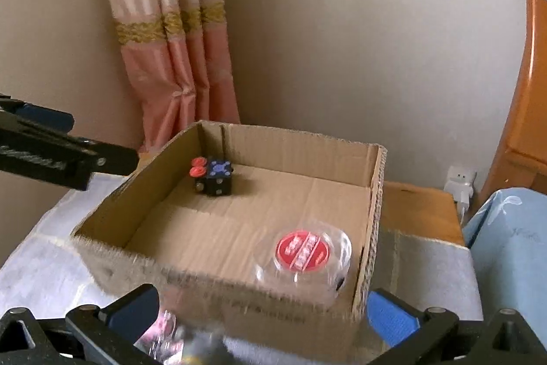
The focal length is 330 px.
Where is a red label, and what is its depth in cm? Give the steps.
Pixel: (301, 252)
Edge pixels: (276, 250), (329, 250)
Size in pixels = 329 - 276 = 53 px
Real size: about 4.4 cm
Depth = focal length * real size / size in pixels = 330 * 4.4 / 53 = 27.4 cm
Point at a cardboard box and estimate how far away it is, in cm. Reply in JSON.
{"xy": [174, 238], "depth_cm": 34.1}
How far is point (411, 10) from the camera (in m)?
0.619
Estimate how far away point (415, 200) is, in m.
0.402
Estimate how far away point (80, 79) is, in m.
0.589
